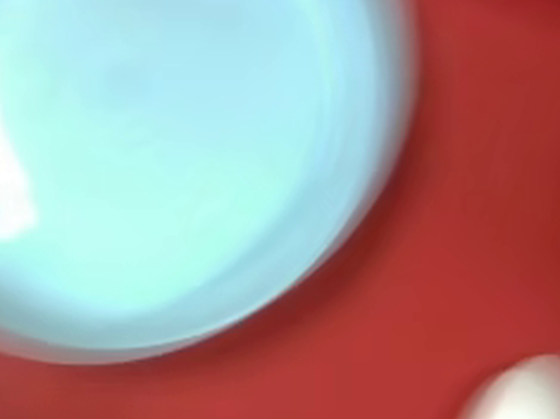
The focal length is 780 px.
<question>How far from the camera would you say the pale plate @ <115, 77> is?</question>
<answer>The pale plate @ <115, 77> sits about 10.6in away.</answer>
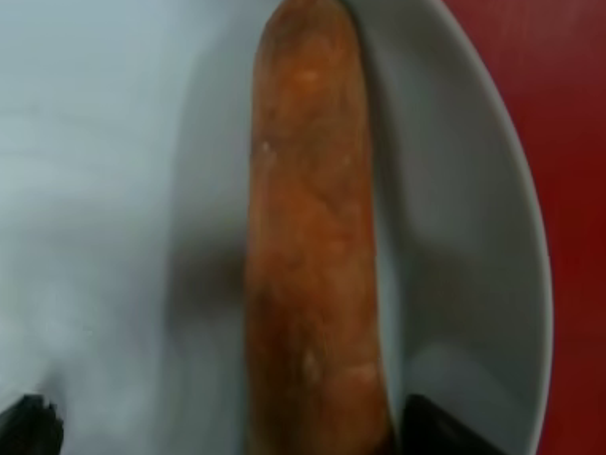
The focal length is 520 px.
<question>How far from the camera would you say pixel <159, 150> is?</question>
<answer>Pixel <159, 150> sits about 3.4in away.</answer>
